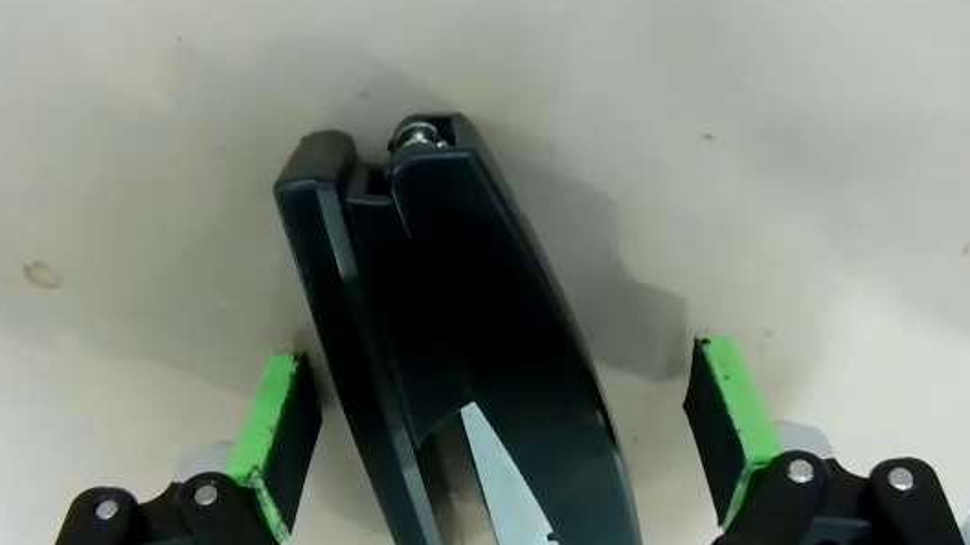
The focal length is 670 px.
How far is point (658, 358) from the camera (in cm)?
14.9
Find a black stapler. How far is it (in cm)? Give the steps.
Pixel: (443, 318)
Edge pixels: (342, 401), (572, 318)
Size in the image = √((572 - 342)² + (401 - 318)²) = 245 px
Physical size ≈ 4.5 cm
Depth = focal length · physical size / size in the image = 670 · 4.5 / 245 = 12.3 cm
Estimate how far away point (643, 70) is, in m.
0.13
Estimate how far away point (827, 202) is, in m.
0.14
